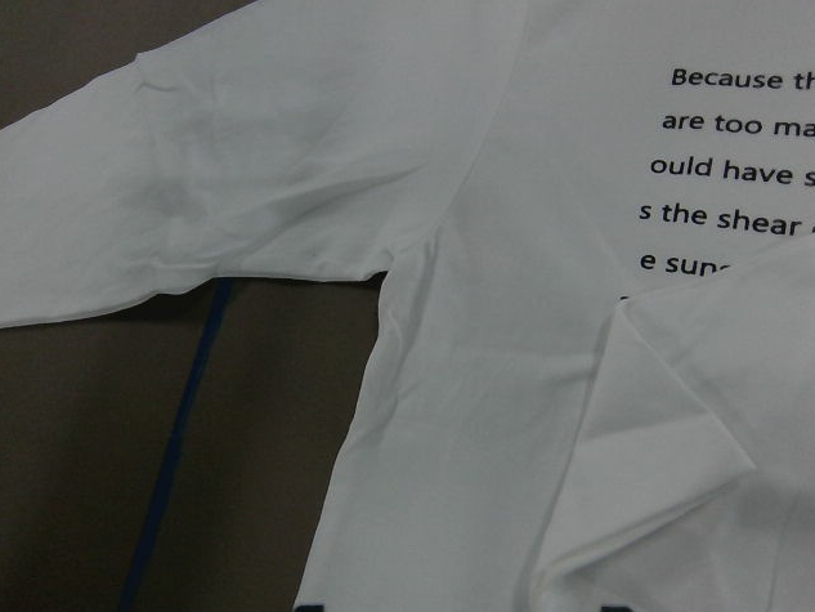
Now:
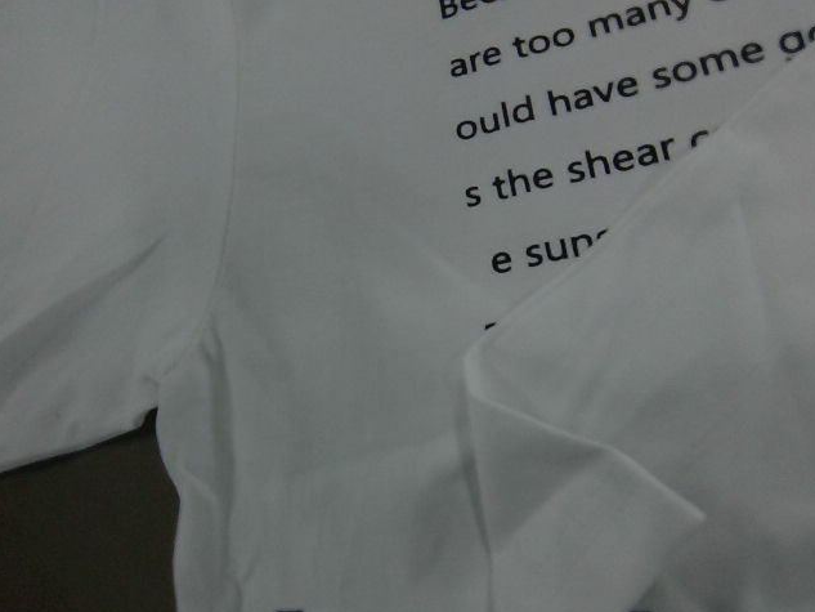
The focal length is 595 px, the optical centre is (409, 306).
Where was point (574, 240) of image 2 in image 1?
[704, 264]
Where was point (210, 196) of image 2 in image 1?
[464, 149]
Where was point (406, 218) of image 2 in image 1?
[593, 210]
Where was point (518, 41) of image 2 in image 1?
[719, 119]
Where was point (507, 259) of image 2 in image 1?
[653, 261]
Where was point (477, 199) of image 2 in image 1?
[647, 214]
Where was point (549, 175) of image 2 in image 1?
[704, 216]
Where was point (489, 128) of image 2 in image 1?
[675, 170]
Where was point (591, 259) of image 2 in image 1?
[711, 280]
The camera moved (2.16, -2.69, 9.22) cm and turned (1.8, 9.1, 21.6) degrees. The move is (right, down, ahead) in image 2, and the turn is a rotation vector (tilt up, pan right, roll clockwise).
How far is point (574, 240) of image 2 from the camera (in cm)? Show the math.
Match in image 1: (704, 264)
Lens distortion: small
Corrected for the turn = (704, 264) rotated by (-1.8, -9.1, -21.6) degrees = (565, 202)
Disparity in y = 202 - 240 = -38 px
Pixels from centre = 202 - 306 = -104 px
Depth = (focal length * move down - pixels from centre * move ahead) / disparity = (595 * (-2.69) - (-104) * 9.22) / (-38) = (-1600.55 - (-958.88)) / (-38) = -641.67 / (-38) = 16.9 cm
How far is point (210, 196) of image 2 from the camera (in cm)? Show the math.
Match in image 1: (464, 149)
Lens distortion: small
Corrected for the turn = (464, 149) rotated by (-1.8, -9.1, -21.6) degrees = (313, 176)
Disparity in x = 313 - 210 = 103 px
Pixels from centre = 313 - 409 = -96 px
Depth = (focal length * move right - pixels from centre * move ahead) / disparity = (595 * 2.16 - (-96) * 9.22) / 103 = (1285.2 - (-885.12)) / 103 = 2170.32 / 103 = 21.1 cm
